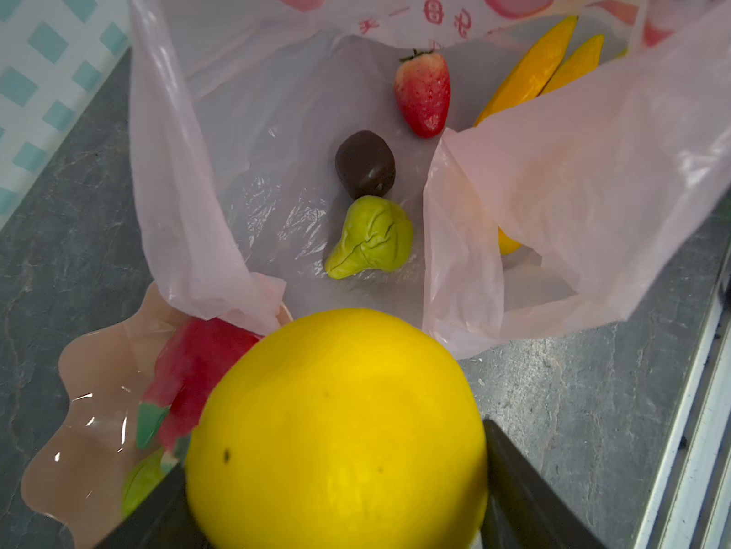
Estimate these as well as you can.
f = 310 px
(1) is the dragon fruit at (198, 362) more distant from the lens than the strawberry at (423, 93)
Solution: no
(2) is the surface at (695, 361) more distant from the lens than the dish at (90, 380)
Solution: yes
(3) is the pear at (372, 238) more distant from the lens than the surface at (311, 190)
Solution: no
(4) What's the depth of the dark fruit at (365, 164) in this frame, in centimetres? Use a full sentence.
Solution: The depth of the dark fruit at (365, 164) is 28.5 centimetres.
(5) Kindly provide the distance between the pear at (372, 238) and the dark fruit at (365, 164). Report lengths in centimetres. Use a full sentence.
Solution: The actual distance between the pear at (372, 238) and the dark fruit at (365, 164) is close to 7.1 centimetres.
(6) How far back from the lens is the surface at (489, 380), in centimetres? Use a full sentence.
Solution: Along the camera's viewing axis, the surface at (489, 380) is 30.1 centimetres out.
